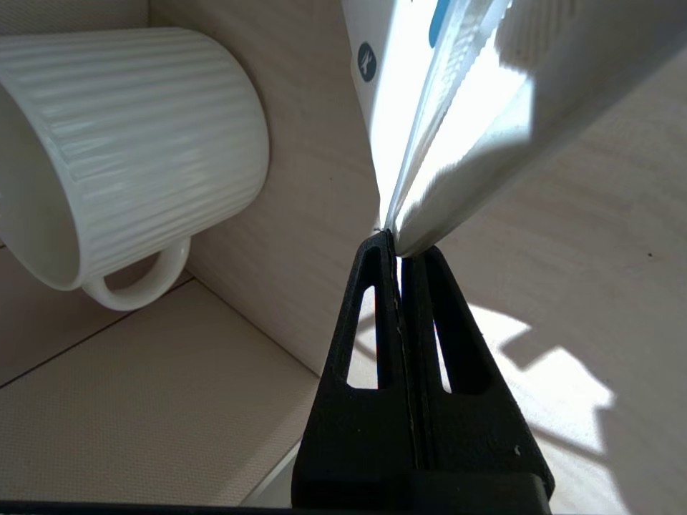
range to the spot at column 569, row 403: 19 centimeters
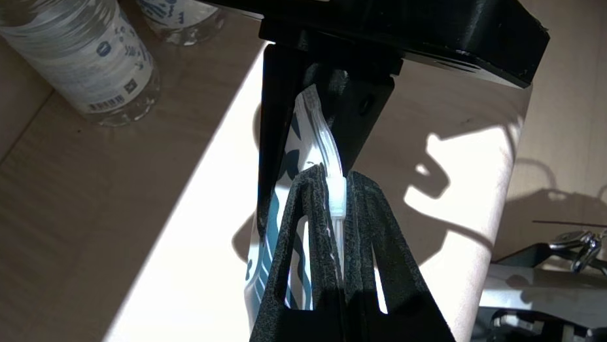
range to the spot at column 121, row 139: 32 centimeters
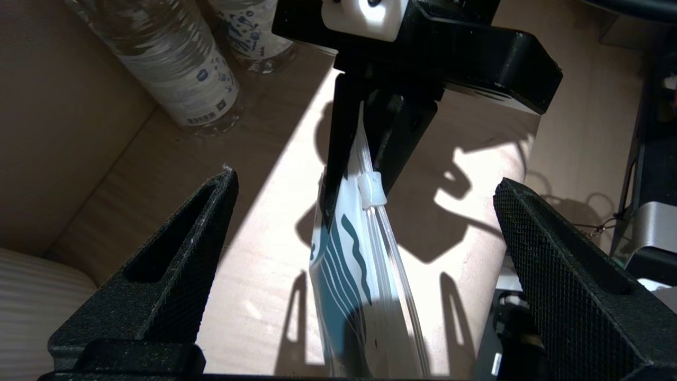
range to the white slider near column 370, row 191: 12 centimeters
